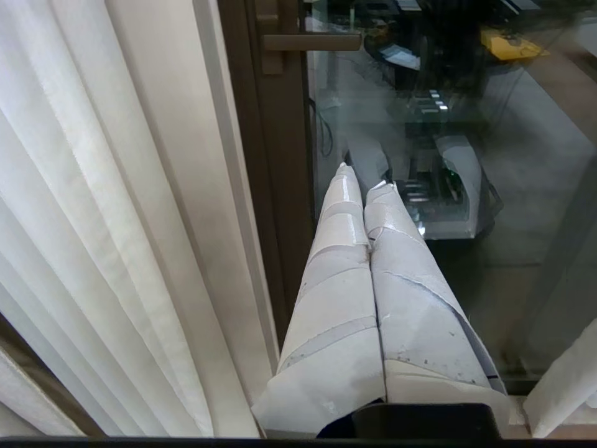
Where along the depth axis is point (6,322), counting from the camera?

around 53.5 centimetres

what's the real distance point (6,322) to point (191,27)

around 43.5 centimetres

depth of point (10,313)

around 52.2 centimetres

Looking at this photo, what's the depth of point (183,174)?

around 52.7 centimetres

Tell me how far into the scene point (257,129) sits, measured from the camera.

around 57.6 centimetres

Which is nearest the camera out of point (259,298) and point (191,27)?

point (191,27)

